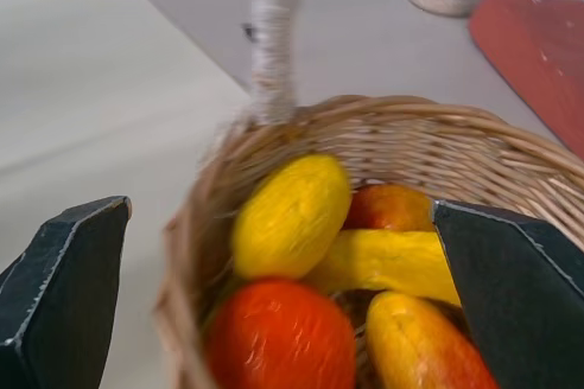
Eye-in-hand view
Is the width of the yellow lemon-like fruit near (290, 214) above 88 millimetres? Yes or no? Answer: No
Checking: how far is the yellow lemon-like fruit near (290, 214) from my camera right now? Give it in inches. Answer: 8.2 inches
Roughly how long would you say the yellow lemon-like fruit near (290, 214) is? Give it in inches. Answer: 2.8 inches
